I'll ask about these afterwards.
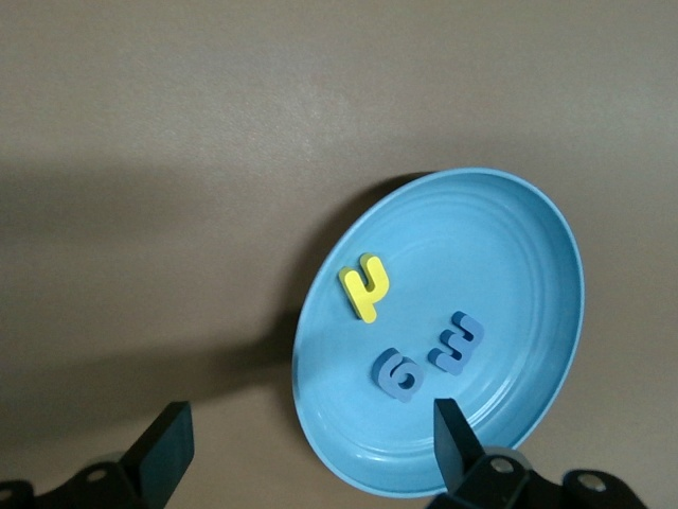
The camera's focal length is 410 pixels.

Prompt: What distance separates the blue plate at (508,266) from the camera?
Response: Around 10.4 in.

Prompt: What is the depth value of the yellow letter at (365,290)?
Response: Close to 8.6 in.

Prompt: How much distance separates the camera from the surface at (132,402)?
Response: 7.8 in.

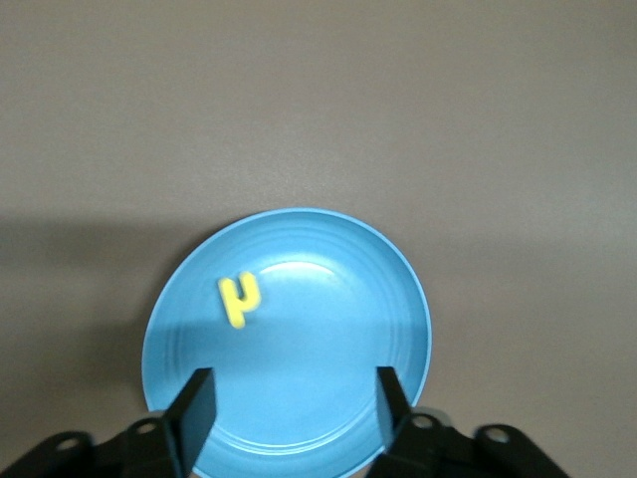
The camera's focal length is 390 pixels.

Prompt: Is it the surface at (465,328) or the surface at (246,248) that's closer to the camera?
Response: The surface at (246,248), it seems.

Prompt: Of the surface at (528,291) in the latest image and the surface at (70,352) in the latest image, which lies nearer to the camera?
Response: The surface at (70,352) in the latest image, I think.

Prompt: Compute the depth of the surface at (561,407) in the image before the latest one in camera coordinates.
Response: I'd say 12.5 in.

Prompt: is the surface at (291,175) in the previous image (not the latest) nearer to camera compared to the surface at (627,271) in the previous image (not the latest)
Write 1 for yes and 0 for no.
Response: 1

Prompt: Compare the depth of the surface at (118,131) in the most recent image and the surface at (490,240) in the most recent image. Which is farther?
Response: That's the surface at (490,240) in the most recent image.

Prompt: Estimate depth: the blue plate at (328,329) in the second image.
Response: 11.2 in, roughly.

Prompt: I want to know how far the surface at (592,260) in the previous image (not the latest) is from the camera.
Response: Around 11.7 in.

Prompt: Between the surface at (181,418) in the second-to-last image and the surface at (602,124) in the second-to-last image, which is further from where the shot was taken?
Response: the surface at (602,124) in the second-to-last image

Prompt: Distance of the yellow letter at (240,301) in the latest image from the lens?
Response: The yellow letter at (240,301) in the latest image sits about 10.2 in away.

